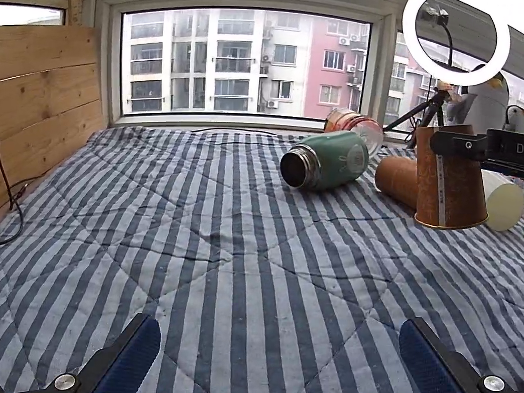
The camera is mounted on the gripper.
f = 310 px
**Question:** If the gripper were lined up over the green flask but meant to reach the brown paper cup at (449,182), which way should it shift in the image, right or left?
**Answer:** Right

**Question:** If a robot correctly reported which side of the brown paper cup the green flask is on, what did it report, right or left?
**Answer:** Left

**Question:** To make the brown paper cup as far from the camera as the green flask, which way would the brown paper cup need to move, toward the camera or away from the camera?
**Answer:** Away from the camera

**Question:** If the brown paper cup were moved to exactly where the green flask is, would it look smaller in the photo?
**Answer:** Yes

